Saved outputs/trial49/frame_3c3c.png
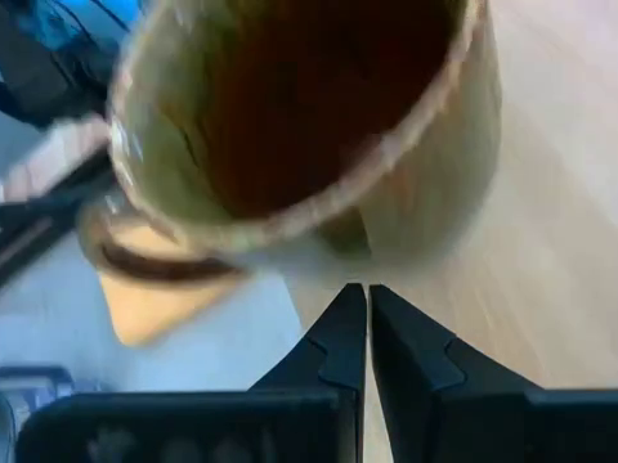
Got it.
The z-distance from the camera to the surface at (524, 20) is 0.189 meters.
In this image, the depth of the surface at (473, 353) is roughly 0.068 meters.
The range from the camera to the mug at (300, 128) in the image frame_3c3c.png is 0.151 meters.
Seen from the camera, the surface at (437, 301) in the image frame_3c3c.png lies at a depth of 0.173 meters.
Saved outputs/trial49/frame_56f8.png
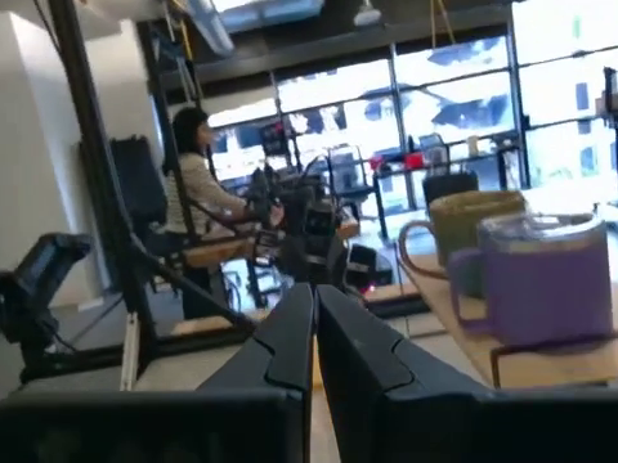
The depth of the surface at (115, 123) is 4.413 meters.
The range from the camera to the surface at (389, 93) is 4.549 meters.
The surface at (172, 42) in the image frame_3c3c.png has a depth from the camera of 0.129 meters.
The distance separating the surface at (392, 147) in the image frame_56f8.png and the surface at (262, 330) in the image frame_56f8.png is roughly 4.745 meters.
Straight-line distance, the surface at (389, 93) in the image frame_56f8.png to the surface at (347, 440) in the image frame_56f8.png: 4.797 meters.
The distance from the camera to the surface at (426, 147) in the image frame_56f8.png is 4.624 meters.
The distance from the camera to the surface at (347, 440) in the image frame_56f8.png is 0.080 meters.
